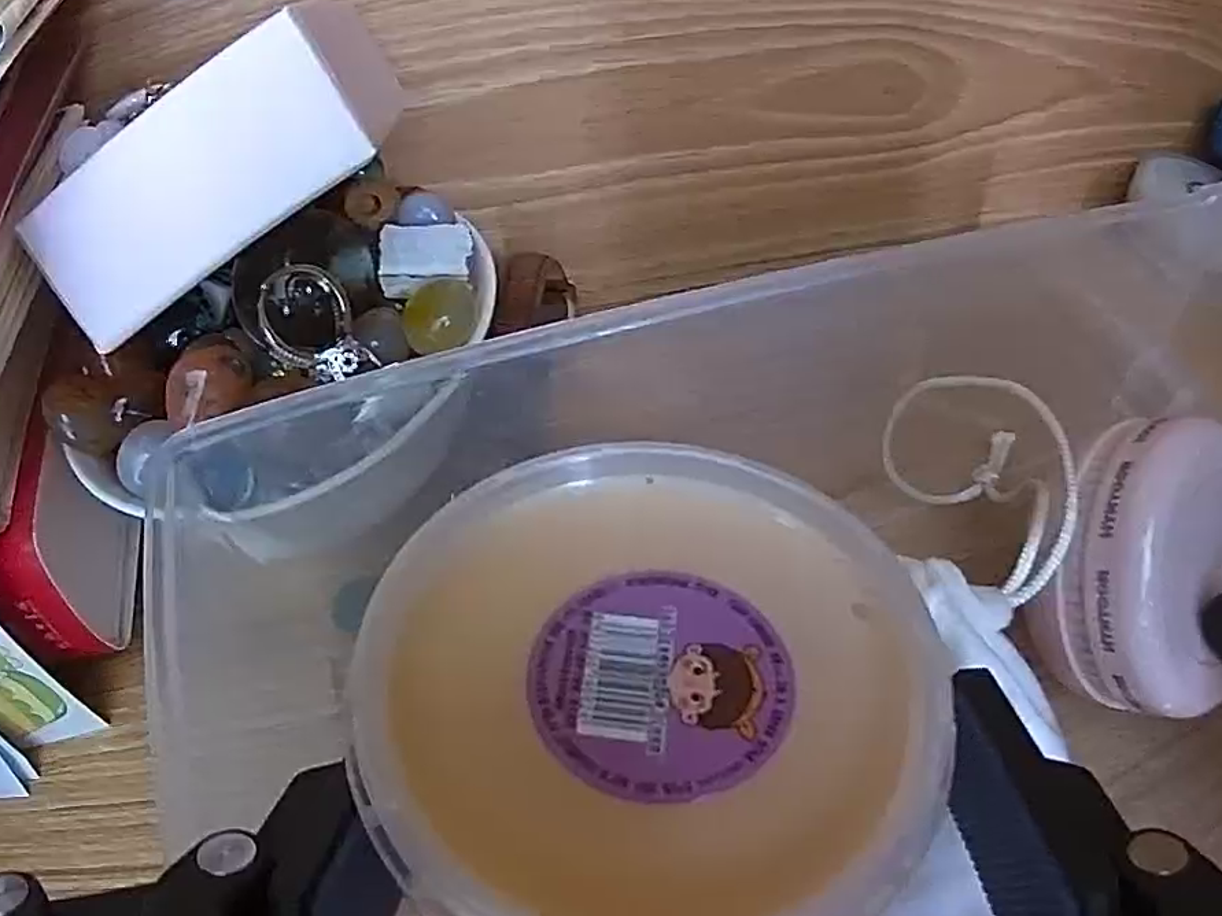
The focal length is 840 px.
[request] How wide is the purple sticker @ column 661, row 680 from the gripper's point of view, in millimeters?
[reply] 28 millimeters
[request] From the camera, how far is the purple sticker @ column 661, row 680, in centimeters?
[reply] 8.7 centimeters
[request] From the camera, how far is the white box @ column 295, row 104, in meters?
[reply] 0.123 meters
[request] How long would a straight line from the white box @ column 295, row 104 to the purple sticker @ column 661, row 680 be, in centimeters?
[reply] 11.3 centimeters
